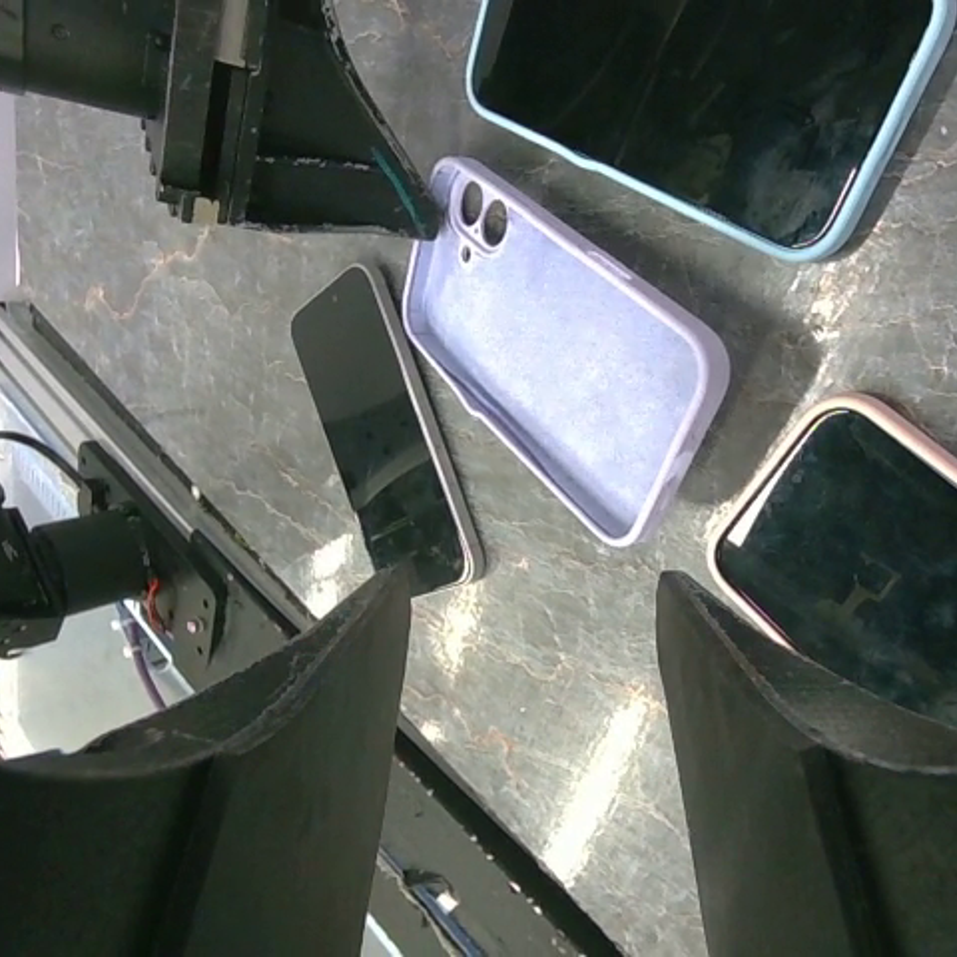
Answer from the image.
How should the gripper move sideways to get away from the phone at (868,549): to the left or to the right?
left

So in this shot, is the phone right or left of the lavender case at (597,379)?
right

Should the blue case at (890,134) go left or right, in this view, to end up in line with the gripper?
left

Toward the phone, does the blue case at (890,134) need to move up or down in the image?
down

To get the lavender case at (597,379) onto the blue case at (890,134), is the required image direction down or up?
up

